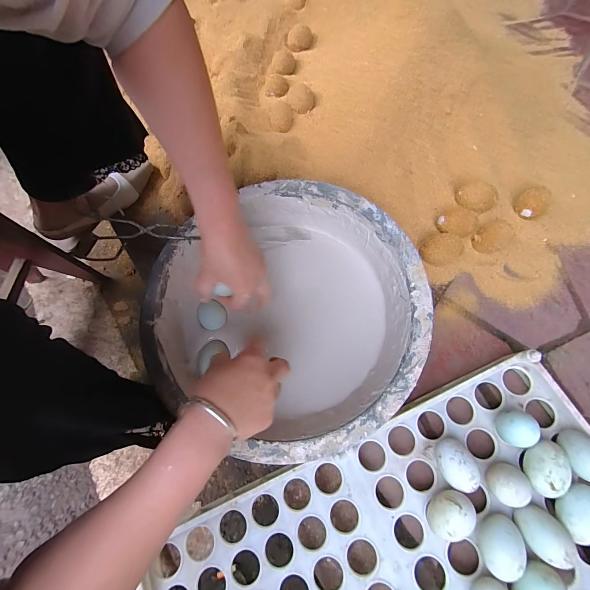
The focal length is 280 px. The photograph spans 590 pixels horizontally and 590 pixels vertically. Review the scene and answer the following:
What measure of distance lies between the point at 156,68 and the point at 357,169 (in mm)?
332

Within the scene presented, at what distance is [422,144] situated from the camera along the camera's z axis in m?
0.49

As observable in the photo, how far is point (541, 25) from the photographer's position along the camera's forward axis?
0.71 metres

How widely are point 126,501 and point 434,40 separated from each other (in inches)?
28.17

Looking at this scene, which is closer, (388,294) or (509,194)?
(388,294)

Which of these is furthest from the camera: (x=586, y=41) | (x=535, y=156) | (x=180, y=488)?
(x=586, y=41)

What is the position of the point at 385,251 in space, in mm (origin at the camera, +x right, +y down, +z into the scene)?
(136, -66, 425)

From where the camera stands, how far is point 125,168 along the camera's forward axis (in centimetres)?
49.4

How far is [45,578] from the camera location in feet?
0.65

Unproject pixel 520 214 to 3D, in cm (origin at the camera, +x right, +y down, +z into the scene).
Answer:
(39.4, -14.1, 49.3)

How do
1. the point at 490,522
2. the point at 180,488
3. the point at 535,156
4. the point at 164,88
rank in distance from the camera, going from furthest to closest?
1. the point at 535,156
2. the point at 490,522
3. the point at 164,88
4. the point at 180,488

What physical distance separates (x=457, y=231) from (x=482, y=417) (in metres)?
0.28

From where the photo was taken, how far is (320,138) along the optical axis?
528 mm

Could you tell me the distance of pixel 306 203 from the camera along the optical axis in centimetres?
46.2

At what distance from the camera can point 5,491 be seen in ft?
1.71

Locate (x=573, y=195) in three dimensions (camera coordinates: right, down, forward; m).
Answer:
(0.521, -0.186, 0.529)

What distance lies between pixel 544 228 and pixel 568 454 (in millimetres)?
367

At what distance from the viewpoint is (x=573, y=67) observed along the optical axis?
0.65 metres

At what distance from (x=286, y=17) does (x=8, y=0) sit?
0.76 meters

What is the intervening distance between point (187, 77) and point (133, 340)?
525 millimetres

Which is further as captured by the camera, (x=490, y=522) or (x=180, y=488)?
(x=490, y=522)

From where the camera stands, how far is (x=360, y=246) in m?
0.47

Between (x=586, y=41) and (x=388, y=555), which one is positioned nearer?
(x=388, y=555)
